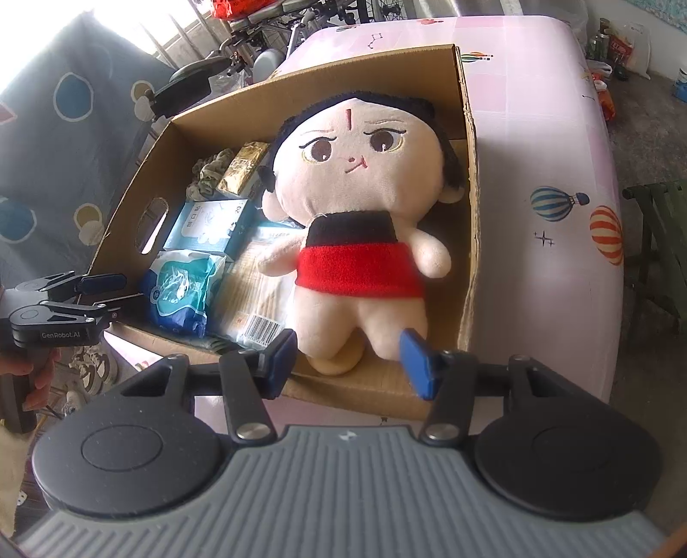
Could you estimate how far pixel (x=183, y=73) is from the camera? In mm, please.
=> The depth is 900 mm.
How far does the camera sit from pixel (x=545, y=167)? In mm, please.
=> About 306 mm from the camera.
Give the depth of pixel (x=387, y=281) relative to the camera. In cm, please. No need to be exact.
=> Pixel (x=387, y=281) sits about 20 cm away.
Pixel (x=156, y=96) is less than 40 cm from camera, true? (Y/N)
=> N.
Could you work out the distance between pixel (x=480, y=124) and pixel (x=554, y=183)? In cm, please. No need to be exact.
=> Just about 14 cm.
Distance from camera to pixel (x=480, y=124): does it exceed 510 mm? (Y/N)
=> N.
